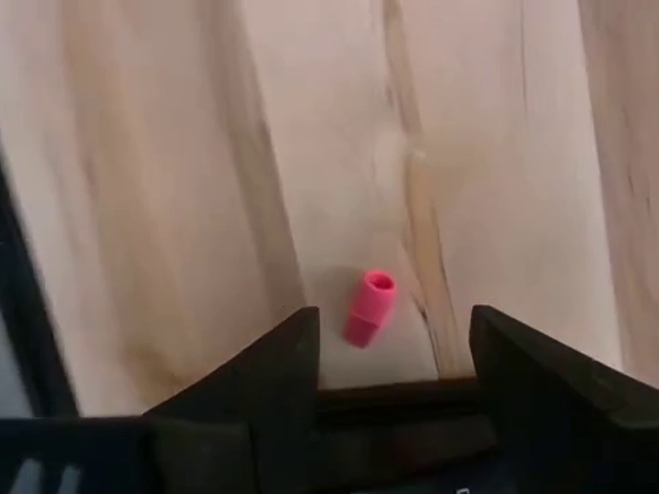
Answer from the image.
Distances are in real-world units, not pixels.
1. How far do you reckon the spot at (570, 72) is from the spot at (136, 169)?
131 millimeters
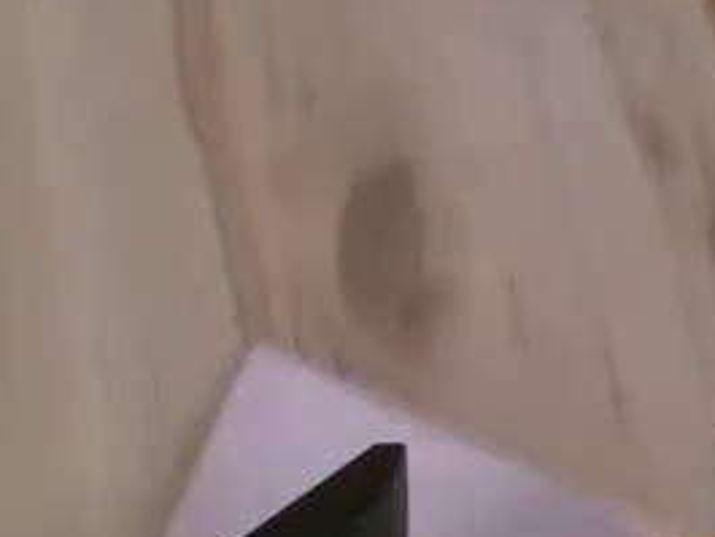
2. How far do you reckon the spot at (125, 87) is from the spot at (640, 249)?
110 millimeters
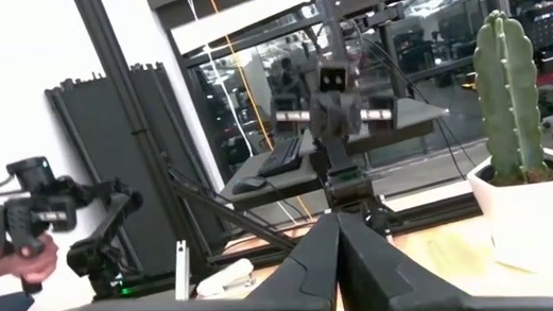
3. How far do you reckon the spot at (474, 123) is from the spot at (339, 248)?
3916 millimeters
